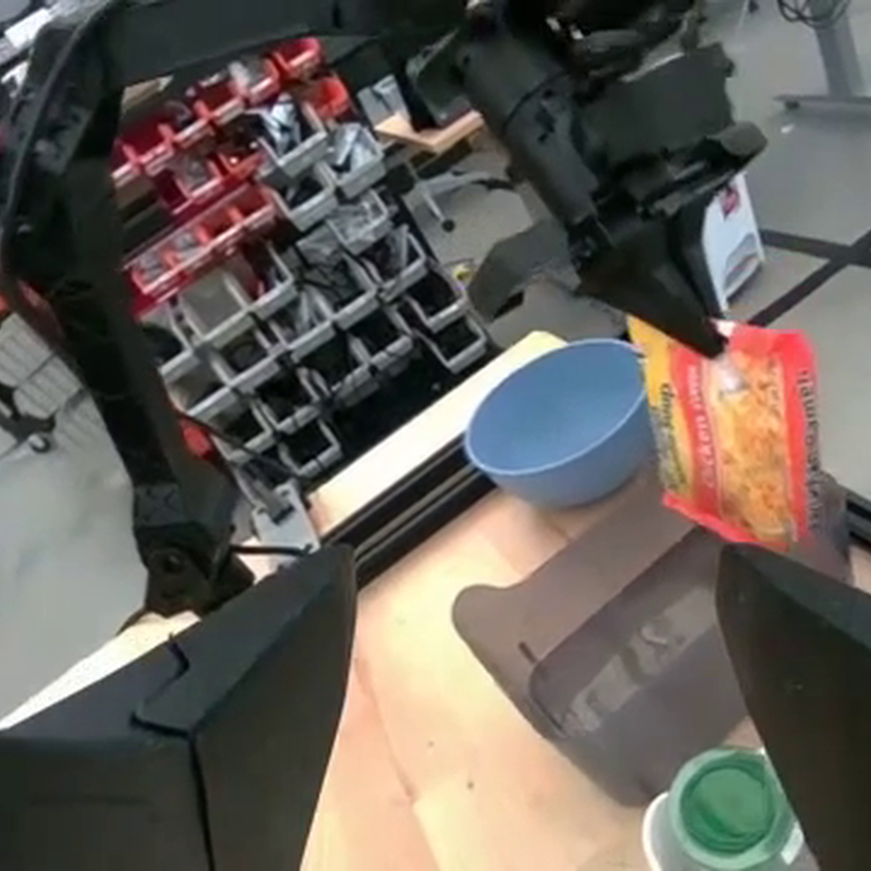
If this photo were placed immediately to the right of another photo, would the packet located at (741, 436) be closer to the join than to this photo's outer edge? Return JSON.
Answer:
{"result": "no"}
If the photo were mistakenly rotated 180 degrees and then flipped top-to-bottom, which side of centre would the packet located at (741, 436) be on, right or left? Return JSON.
Answer:
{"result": "left"}
Which side of the bin located at (635, 635) would you tap to send it toward the middle of the picture, right or left? Return JSON.
Answer:
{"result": "right"}
Pulling the bin located at (635, 635) toward the side edge of the photo it's closest to: left or right? Return JSON.
Answer:
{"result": "right"}
